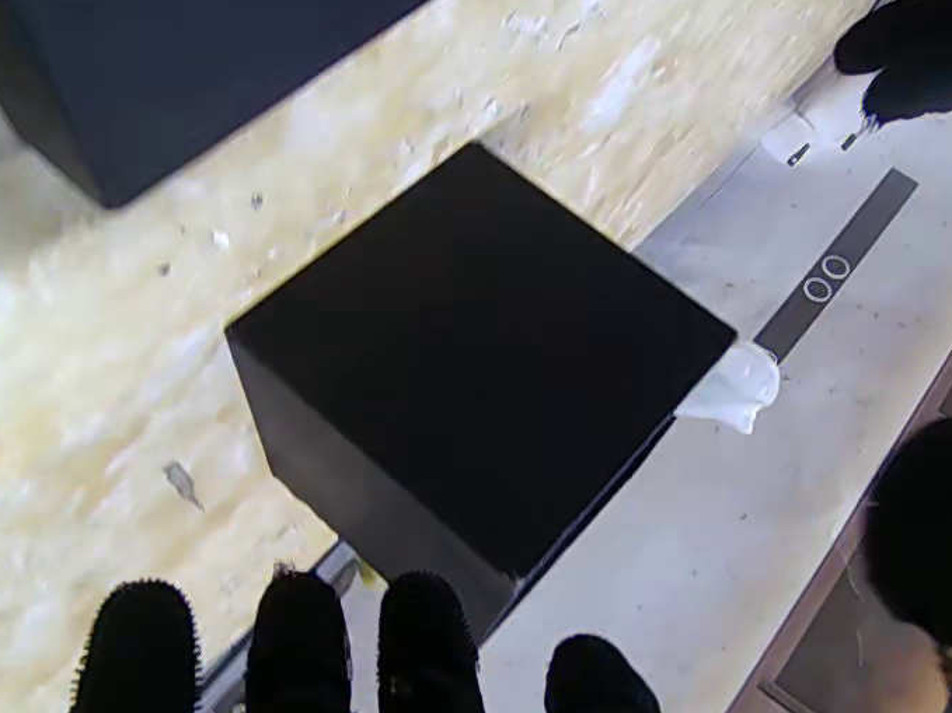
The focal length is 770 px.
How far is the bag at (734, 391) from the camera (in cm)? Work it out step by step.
Real span ≈ 3.7 cm
Endpoints: (713, 421), (765, 349)
Span in the image = √((765 − 713)² + (421 − 349)²) = 89 px
Depth = focal length × real span / span in the image = 770 × 3.7 / 89 = 32.0 cm
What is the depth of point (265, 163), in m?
0.243
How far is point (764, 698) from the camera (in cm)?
59.0
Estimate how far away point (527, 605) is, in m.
0.623
